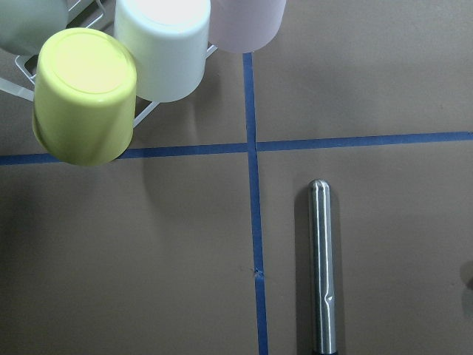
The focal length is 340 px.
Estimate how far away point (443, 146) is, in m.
0.37
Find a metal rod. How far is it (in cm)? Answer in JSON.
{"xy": [321, 228], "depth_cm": 34.9}
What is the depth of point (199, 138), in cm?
36.2
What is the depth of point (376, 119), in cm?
36.5
